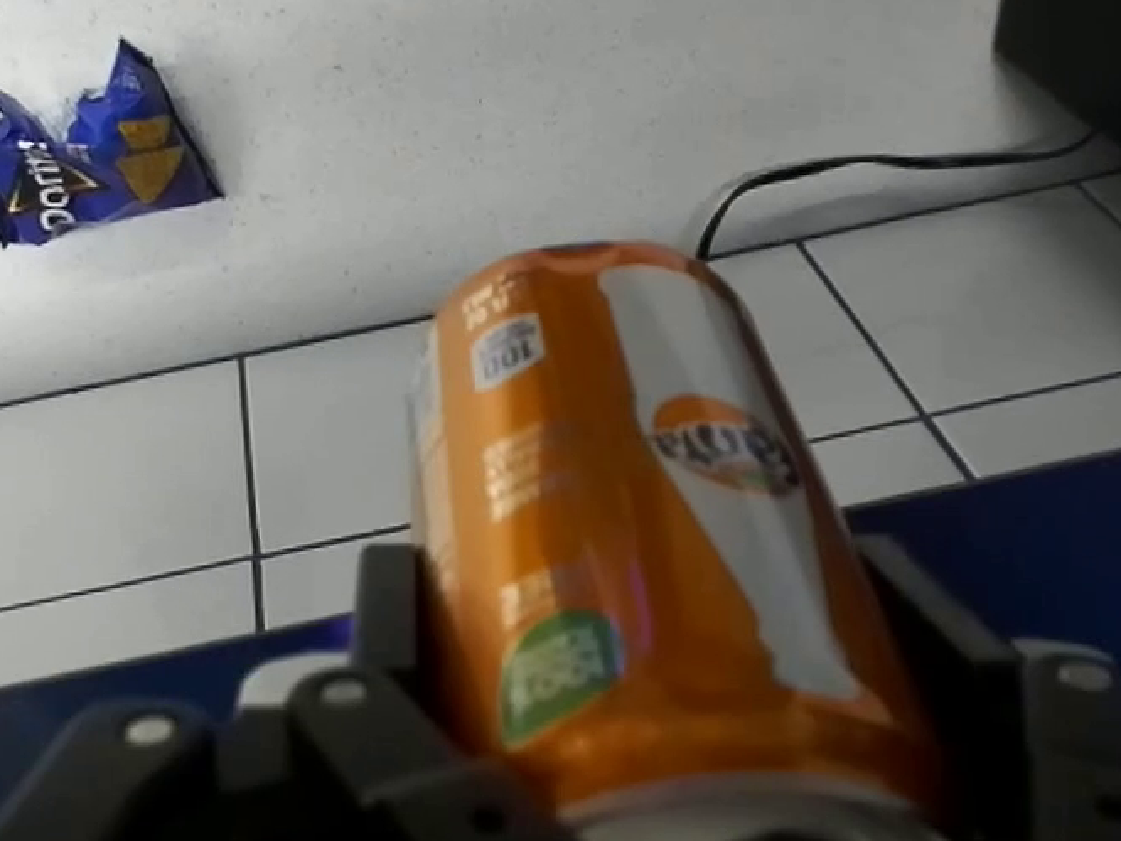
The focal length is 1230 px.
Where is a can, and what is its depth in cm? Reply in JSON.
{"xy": [668, 663], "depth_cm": 12.3}
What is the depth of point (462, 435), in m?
0.160
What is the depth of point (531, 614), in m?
0.133
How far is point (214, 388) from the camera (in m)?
0.857
